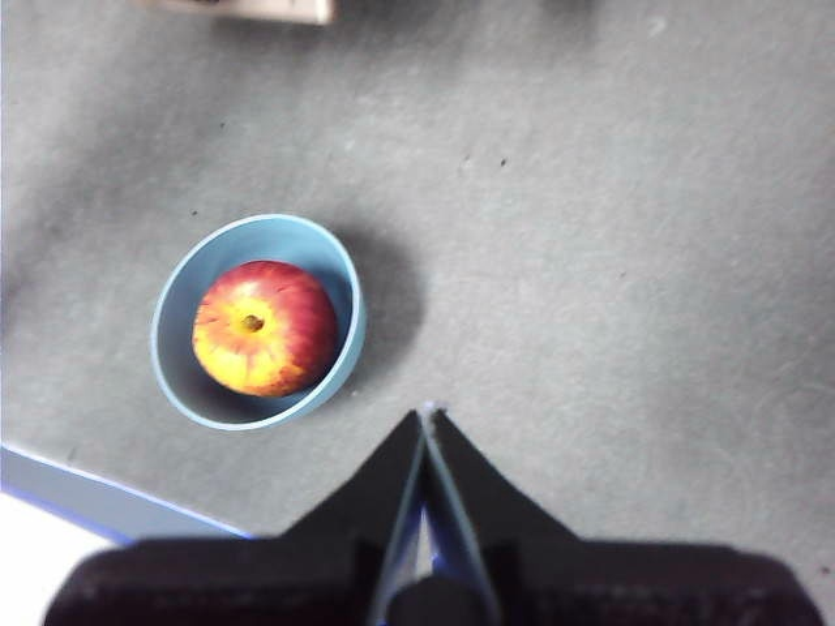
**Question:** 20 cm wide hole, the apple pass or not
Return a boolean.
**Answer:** true

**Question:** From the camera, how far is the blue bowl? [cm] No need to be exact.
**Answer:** roughly 35 cm

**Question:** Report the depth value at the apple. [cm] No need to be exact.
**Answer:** roughly 31 cm

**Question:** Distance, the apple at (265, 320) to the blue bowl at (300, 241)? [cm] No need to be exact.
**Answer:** roughly 6 cm

